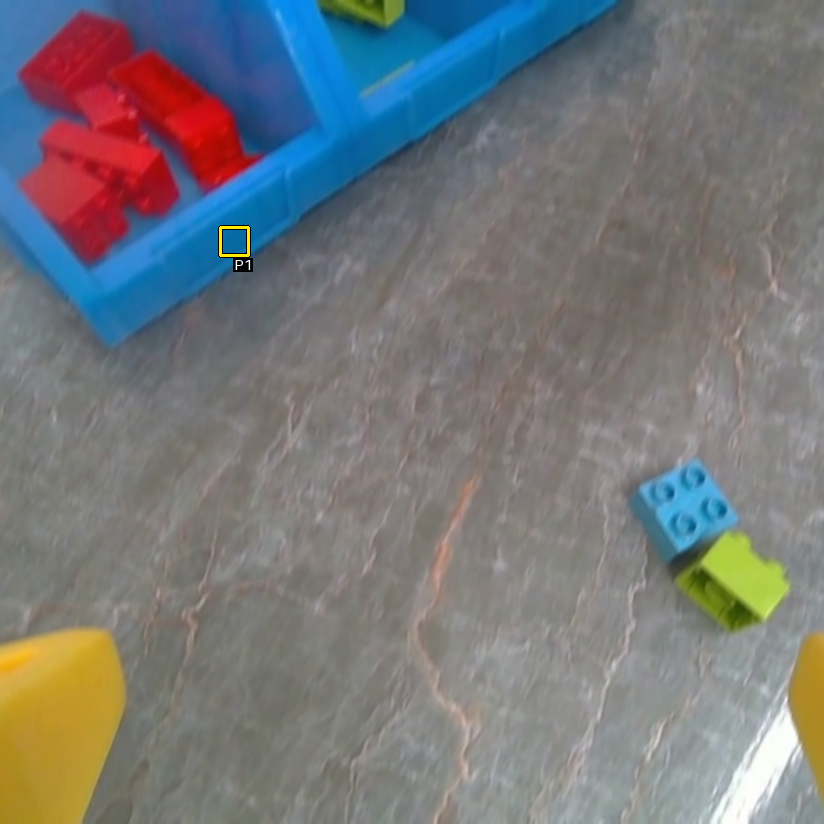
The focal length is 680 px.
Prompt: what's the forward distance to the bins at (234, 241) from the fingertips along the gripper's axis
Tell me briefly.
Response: 0.256 m in the pointing direction.

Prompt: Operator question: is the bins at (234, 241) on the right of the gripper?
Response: nope

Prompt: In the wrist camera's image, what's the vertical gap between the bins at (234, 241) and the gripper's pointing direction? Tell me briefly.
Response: 0.006 m up.

